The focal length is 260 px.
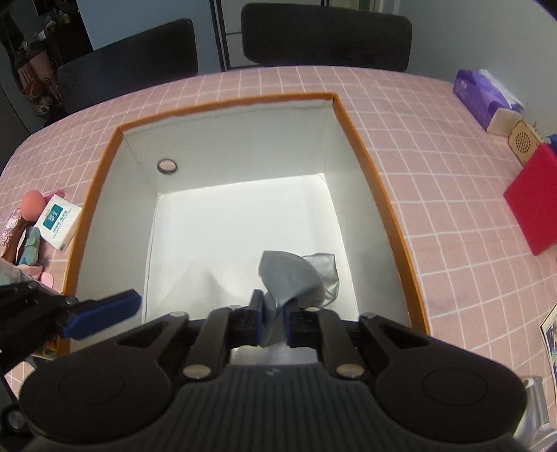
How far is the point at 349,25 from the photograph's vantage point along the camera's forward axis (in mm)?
446

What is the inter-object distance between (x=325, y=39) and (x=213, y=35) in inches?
54.97

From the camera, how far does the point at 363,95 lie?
0.409 m

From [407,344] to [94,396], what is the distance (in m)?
0.089

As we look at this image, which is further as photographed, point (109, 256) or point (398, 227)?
point (109, 256)

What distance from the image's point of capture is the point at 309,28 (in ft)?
1.518

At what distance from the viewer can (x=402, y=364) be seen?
5.7cm

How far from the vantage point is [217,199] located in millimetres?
302

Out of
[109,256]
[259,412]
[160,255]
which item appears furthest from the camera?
[160,255]

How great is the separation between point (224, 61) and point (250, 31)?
1447 millimetres

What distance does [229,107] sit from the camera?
0.717ft

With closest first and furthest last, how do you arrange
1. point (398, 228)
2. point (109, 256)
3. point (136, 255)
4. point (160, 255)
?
point (398, 228)
point (109, 256)
point (136, 255)
point (160, 255)

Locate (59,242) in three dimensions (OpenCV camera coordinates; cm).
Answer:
(-29.9, 0.9, 26.9)

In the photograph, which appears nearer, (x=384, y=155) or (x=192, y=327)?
(x=192, y=327)

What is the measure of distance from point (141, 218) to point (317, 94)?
0.727 feet

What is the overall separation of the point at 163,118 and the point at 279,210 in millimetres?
159

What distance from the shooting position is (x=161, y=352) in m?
0.062

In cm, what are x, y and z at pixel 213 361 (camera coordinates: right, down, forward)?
(-1.6, 3.3, 6.1)

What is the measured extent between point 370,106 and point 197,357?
1.496 ft

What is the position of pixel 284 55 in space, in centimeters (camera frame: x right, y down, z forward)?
(2.2, -42.9, 51.4)

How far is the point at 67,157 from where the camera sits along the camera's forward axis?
1.258 feet

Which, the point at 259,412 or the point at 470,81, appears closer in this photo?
the point at 259,412

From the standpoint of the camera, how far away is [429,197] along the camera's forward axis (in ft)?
0.967
